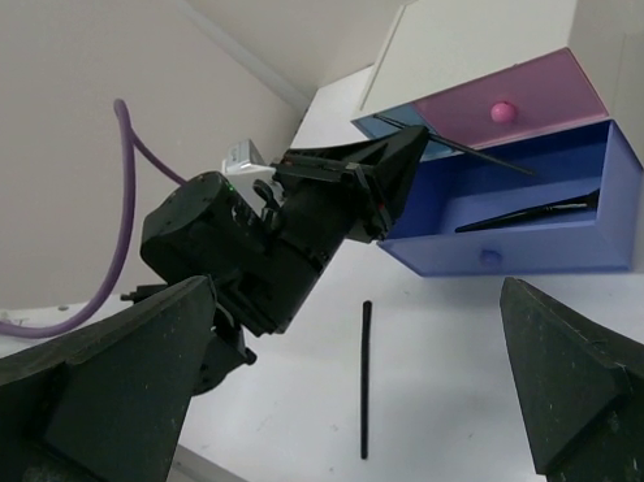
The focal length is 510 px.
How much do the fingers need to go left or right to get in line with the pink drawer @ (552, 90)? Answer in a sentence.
Compared with the fingertips, the pink drawer sits off to the side by 139 mm right.
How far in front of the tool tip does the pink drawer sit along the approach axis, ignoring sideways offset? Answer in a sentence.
The forward distance from the fingertips along the approach axis to the pink drawer is 247 mm.
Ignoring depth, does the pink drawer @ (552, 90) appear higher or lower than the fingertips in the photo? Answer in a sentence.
The pink drawer @ (552, 90) is higher in the photo.
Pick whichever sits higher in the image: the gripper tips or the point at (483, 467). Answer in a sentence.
In the image, the gripper tips appear higher than the point at (483, 467).
